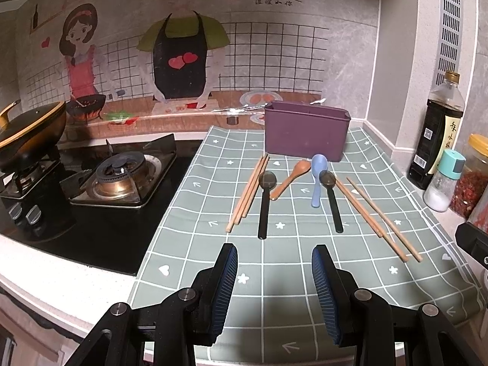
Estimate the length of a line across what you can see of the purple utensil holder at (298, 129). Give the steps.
Actual span ≈ 18.0 cm
Edge pixels: (264, 126), (345, 136)
Span in pixels = √((345 - 264)² + (136 - 126)²) = 82 px
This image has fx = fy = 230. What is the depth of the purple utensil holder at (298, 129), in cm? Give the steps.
Distance = focal length × actual span / span in pixels = 230 × 18.0 / 82 = 50.5 cm
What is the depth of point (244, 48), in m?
0.533
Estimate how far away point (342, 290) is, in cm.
8.0
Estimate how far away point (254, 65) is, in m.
0.563
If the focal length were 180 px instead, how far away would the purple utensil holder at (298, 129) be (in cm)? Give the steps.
Distance = focal length × actual span / span in pixels = 180 × 18.0 / 82 = 39.5 cm
